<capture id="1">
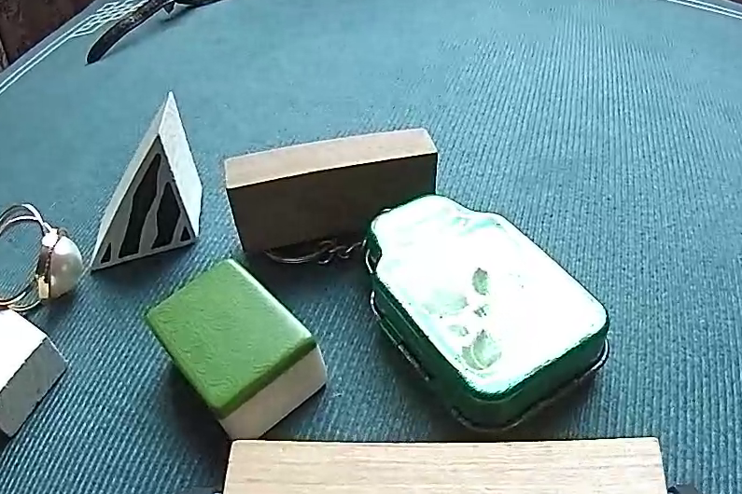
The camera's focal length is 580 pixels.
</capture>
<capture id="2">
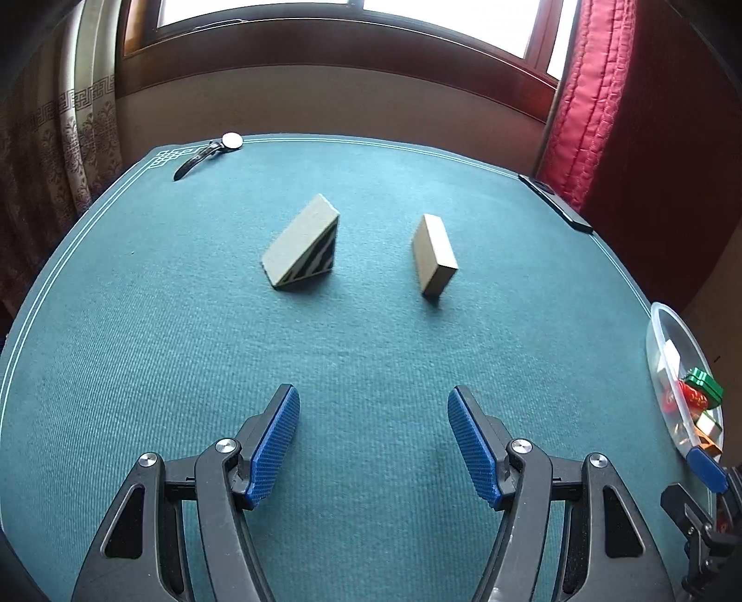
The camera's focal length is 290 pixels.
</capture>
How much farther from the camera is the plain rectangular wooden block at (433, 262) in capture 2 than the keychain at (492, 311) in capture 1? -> 42 millimetres
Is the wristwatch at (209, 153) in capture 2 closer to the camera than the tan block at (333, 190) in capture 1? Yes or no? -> no
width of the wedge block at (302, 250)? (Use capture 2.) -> 41 millimetres
